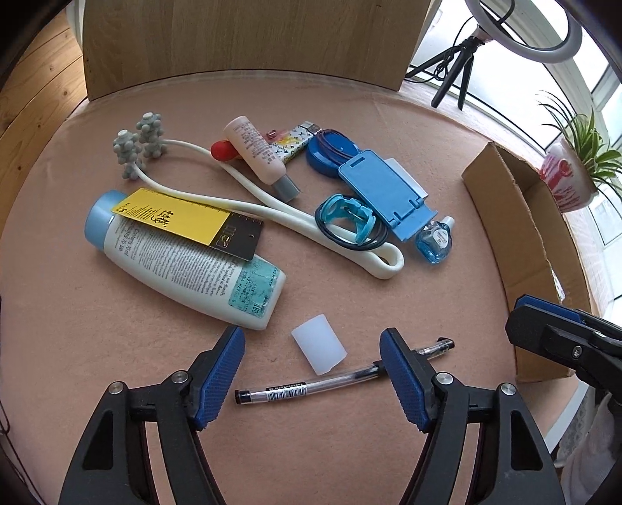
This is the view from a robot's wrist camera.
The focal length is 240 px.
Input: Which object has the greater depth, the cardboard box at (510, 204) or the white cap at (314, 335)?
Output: The cardboard box.
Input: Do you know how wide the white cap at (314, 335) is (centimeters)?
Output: 2.1 cm.
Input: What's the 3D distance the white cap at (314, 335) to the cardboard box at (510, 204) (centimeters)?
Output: 22.1 cm.
